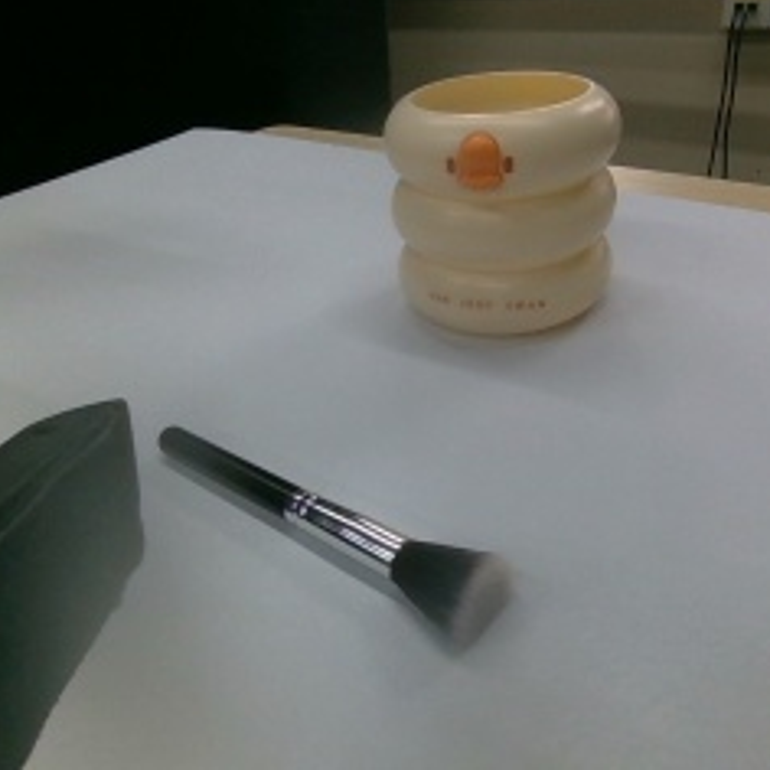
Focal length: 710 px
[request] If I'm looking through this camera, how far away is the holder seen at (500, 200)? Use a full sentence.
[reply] From the lens, the holder seen at (500, 200) is about 28.6 cm away.
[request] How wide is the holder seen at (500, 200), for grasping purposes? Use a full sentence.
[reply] In reality, the holder seen at (500, 200) is 9.6 cm wide.
